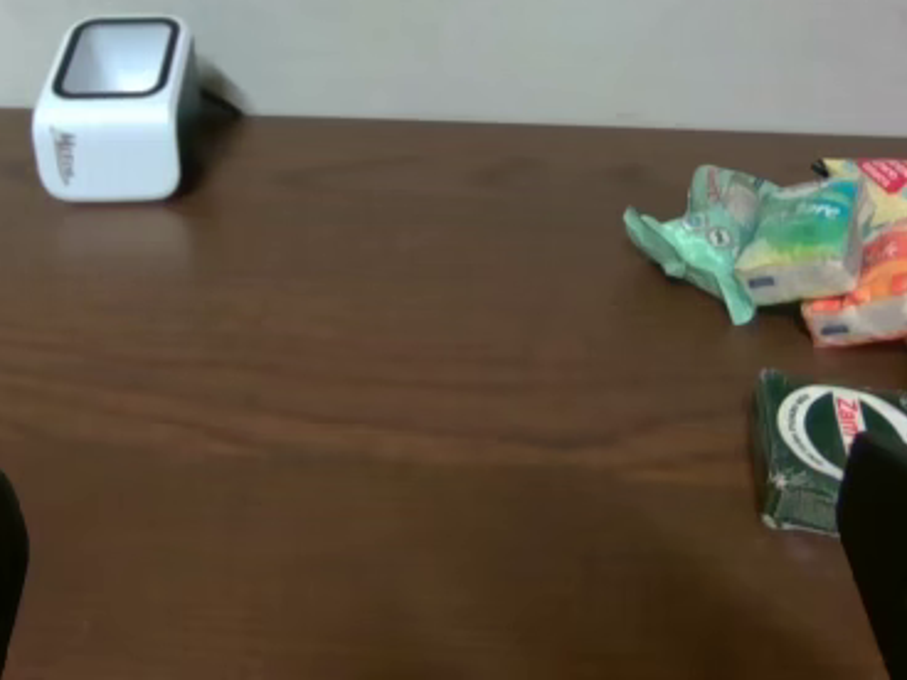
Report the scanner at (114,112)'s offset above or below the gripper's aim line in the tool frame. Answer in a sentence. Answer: For the arm to point straight at the scanner at (114,112), its up/down shift in the gripper's own frame is 6.2 centimetres down.
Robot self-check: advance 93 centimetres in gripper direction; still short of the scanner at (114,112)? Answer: no
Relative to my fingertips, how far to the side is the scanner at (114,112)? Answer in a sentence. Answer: I need to move sideways to line up with the scanner at (114,112), and the move is 18.1 centimetres to the left.
